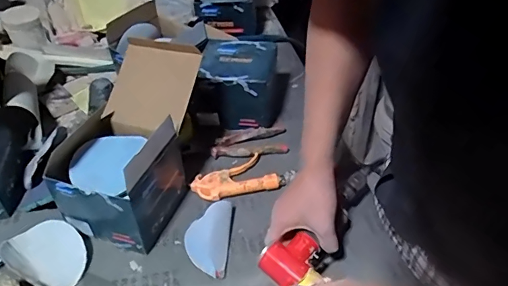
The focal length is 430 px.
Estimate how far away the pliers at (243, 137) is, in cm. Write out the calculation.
Edge pixels: (210, 153), (287, 145)
Physical size across the line of sight ~ 13.2 cm
Size in pixels = sqrt((287 - 210)**2 + (153 - 145)**2) = 77 px
Depth = focal length * physical size / size in pixels = 430 * 13.2 / 77 = 73.7 cm
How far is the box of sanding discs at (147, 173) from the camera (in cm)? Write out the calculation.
Edge pixels: (197, 49), (80, 231)
Physical size across the line of sight ~ 31.0 cm
Size in pixels = sqrt((197 - 80)**2 + (231 - 49)**2) = 216 px
Depth = focal length * physical size / size in pixels = 430 * 31.0 / 216 = 61.7 cm
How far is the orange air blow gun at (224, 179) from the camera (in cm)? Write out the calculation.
Edge pixels: (192, 191), (292, 171)
Physical size across the line of sight ~ 15.9 cm
Size in pixels = sqrt((292 - 192)**2 + (191 - 171)**2) = 102 px
Depth = focal length * physical size / size in pixels = 430 * 15.9 / 102 = 67.0 cm
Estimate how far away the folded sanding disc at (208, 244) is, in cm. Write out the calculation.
Edge pixels: (223, 200), (212, 277)
Physical size across the line of sight ~ 10.8 cm
Size in pixels = sqrt((223 - 212)**2 + (277 - 200)**2) = 78 px
Depth = focal length * physical size / size in pixels = 430 * 10.8 / 78 = 59.5 cm
